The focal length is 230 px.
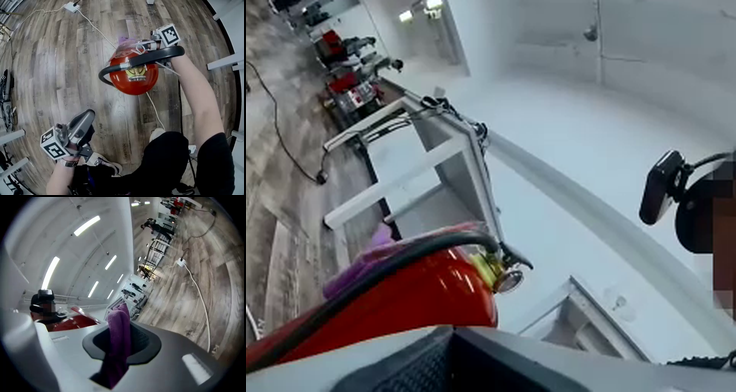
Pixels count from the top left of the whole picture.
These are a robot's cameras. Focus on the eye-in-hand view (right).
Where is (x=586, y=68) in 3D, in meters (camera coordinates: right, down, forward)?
(1.241, -1.619, 2.774)

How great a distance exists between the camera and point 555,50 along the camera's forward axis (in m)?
3.017

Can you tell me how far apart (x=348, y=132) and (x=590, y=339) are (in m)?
1.808

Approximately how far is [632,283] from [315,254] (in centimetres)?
160.9

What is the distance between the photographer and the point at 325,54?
13.634ft

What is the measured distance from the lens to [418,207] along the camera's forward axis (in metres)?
2.082

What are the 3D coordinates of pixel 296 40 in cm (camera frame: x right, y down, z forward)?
(-266.9, -234.7, 232.5)

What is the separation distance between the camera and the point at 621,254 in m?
1.422

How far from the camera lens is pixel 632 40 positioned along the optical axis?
2116mm

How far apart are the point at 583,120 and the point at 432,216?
1.752 m

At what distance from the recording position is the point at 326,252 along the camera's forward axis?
2.220ft

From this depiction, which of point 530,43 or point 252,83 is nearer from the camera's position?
point 252,83

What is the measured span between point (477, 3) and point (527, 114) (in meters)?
2.021

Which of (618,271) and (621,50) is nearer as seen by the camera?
(618,271)

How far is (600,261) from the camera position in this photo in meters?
1.422

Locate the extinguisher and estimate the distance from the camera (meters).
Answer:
(392, 299), 0.181 meters

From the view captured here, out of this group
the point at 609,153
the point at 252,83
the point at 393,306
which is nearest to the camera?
the point at 393,306

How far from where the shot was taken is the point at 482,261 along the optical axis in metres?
0.227
